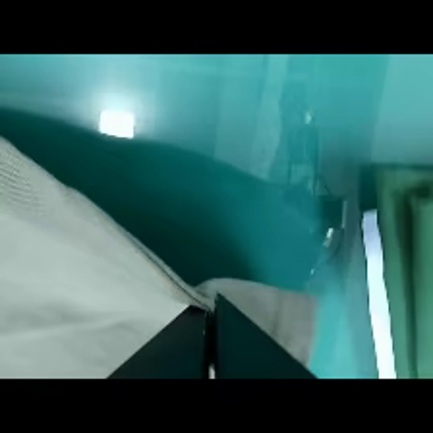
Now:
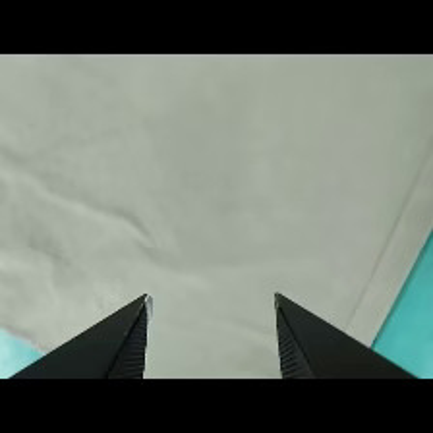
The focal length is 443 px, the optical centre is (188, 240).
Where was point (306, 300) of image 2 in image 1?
out of view
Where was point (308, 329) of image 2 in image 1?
on the gripper
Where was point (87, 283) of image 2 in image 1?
out of view
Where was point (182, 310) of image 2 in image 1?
out of view
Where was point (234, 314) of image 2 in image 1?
out of view
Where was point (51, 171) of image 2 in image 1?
out of view
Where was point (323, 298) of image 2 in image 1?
out of view
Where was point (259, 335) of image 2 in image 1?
out of view
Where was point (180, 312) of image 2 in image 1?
out of view
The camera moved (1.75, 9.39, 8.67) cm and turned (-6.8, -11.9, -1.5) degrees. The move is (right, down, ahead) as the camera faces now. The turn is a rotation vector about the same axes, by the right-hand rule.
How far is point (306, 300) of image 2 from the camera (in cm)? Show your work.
In image 1: out of view, so can't triangulate
Depth by eye ≈ 30.4 cm
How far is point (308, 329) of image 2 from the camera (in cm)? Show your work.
In image 1: it moves with the camera, so can't triangulate
Depth by eye ≈ 13.1 cm
